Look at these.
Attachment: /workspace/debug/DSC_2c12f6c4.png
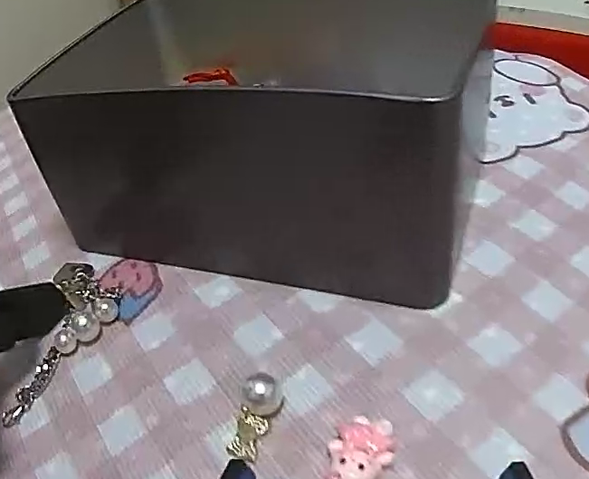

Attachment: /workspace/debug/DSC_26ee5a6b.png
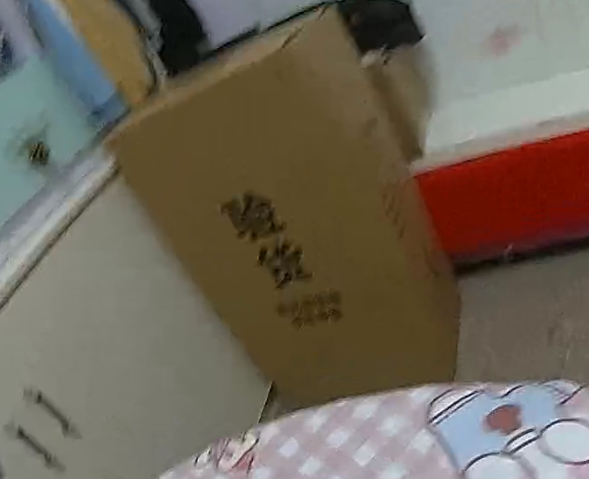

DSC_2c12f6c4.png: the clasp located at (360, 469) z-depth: 12 cm.
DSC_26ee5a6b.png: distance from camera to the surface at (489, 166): 124 cm.
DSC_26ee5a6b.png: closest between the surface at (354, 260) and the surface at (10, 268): The surface at (10, 268).
